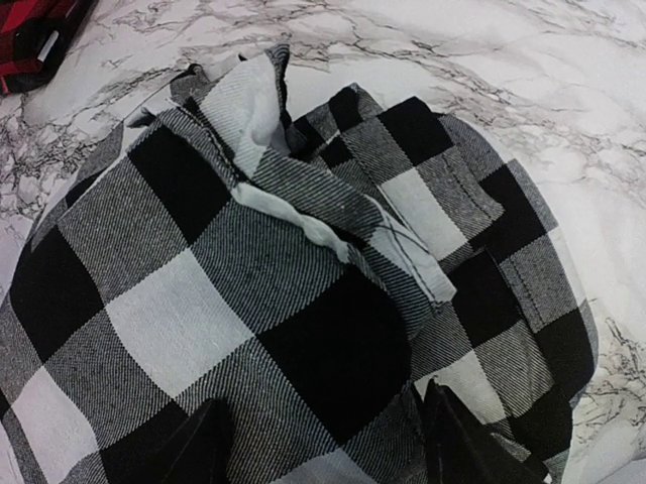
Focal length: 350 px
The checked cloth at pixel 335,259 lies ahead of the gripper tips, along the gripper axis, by 0.027 meters.
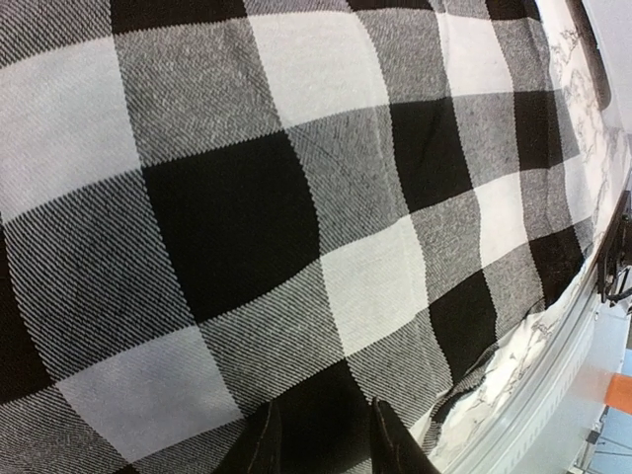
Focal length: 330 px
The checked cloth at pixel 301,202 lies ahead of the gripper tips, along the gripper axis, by 0.026 meters.
